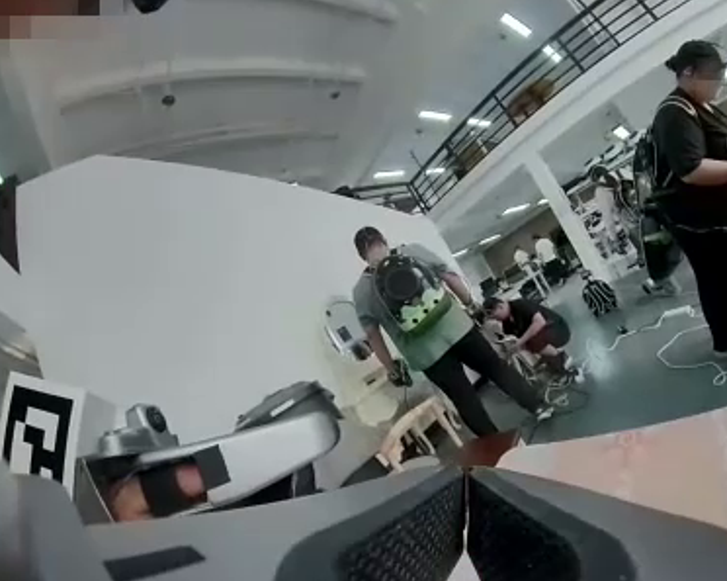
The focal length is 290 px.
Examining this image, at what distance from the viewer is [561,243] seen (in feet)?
25.162

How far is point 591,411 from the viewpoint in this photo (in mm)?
1290

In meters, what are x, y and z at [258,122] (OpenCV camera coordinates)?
(-2.365, -3.517, 6.224)

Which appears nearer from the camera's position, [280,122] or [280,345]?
[280,345]

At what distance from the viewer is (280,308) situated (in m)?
2.515

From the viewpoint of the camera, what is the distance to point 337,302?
8.995ft

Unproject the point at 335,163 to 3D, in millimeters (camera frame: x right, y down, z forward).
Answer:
(-872, -3414, 8134)

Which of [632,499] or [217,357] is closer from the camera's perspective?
[632,499]

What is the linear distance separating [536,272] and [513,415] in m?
6.337

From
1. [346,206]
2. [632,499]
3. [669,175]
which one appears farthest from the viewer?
[346,206]

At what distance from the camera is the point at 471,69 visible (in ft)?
19.314

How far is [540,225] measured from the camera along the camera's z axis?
8.035 metres

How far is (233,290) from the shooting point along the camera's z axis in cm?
242.3

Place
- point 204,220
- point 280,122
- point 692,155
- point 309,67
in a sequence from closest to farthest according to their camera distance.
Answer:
point 692,155 < point 204,220 < point 309,67 < point 280,122

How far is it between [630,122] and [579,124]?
1.491 metres

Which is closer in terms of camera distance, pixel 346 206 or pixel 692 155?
pixel 692 155

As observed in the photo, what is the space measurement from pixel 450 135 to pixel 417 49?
6.716ft

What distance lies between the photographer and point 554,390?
180.8 centimetres

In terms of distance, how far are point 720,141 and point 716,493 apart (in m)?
1.354

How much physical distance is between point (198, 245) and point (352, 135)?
6057 millimetres

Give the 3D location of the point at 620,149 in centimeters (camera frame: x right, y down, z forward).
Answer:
(324.1, -207.3, 283.4)

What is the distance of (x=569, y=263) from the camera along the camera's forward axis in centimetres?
748.8

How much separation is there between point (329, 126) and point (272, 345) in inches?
253.43
